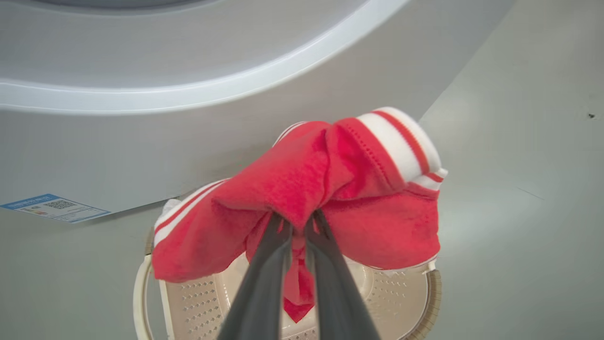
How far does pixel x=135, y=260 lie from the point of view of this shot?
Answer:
It's 32.7cm away.
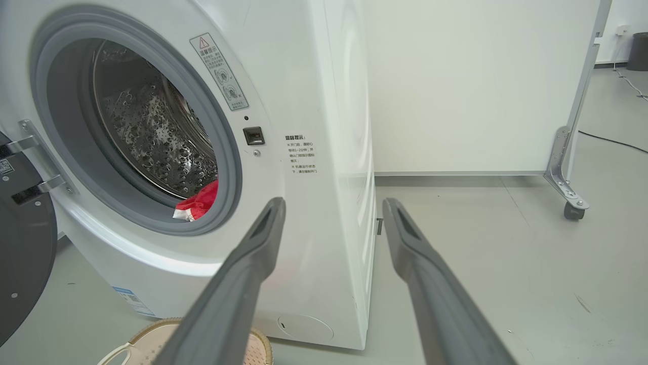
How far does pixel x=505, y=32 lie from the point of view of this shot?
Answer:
It's 67.7cm away.
